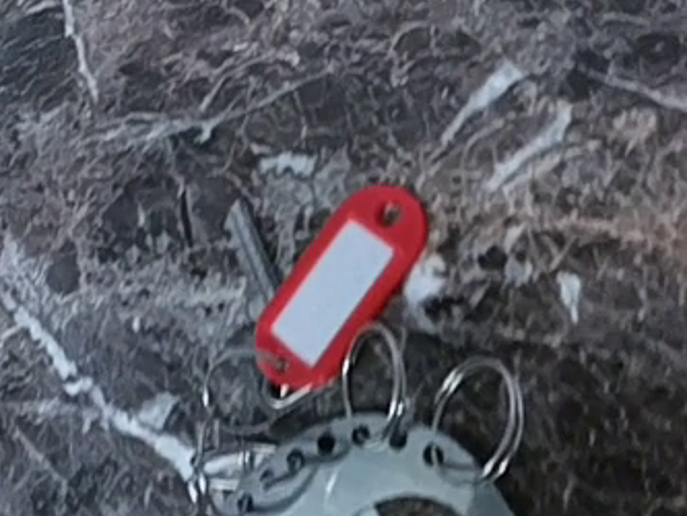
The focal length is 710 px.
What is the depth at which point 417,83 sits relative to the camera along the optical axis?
156mm

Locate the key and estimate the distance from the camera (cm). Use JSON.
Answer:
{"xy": [337, 285], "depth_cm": 14.8}

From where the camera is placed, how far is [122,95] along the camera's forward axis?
0.208 meters

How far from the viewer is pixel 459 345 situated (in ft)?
0.442

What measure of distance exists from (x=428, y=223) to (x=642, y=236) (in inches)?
1.72

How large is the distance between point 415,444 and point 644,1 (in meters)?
0.104

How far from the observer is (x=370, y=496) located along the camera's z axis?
13.3cm

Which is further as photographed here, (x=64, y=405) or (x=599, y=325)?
(x=64, y=405)

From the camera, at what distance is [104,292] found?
0.616ft

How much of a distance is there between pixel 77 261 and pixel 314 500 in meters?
0.105

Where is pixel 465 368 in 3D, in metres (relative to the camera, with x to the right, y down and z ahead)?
(0.023, 0.021, 0.133)

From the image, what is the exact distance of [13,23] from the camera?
0.261m

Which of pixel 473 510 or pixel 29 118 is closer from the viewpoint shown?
pixel 473 510

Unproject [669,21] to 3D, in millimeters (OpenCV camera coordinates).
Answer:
(66, -51, 131)

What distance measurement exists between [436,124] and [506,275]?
0.125ft

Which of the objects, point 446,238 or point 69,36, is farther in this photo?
point 69,36

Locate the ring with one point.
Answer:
(454, 496)

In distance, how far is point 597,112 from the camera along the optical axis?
0.134m

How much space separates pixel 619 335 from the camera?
12.0 cm
